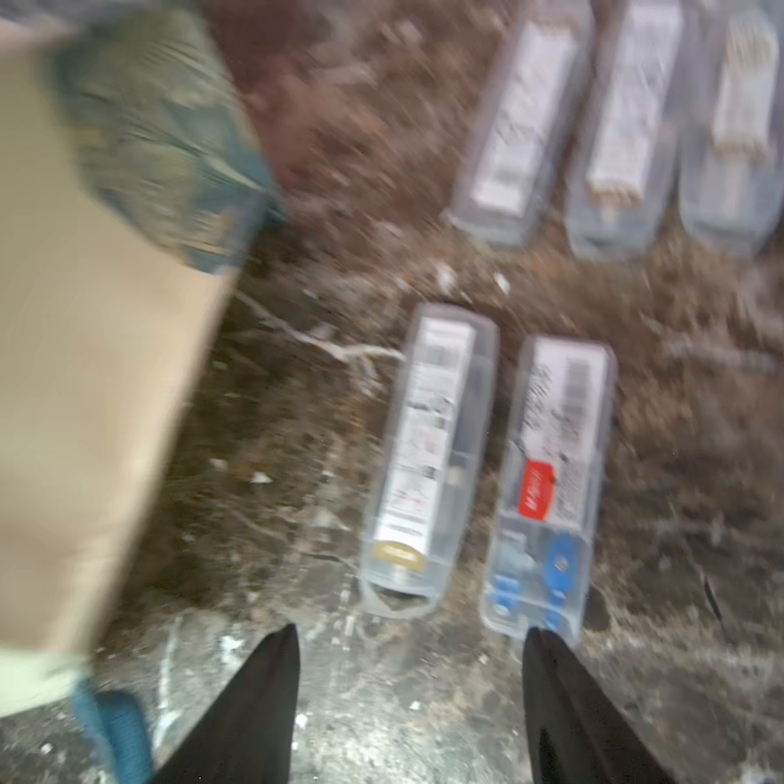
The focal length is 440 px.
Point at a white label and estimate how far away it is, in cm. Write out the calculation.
Pixel: (514, 148)
Edge pixels: (499, 108), (551, 125)
Apparent size = √((551 - 499)² + (125 - 108)²) = 55 px
True size ≈ 2.9 cm
Distance = focal length · true size / apparent size = 440 · 2.9 / 55 = 23.2 cm
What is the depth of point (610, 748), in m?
0.063
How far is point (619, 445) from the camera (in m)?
0.209
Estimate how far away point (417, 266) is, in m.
0.249
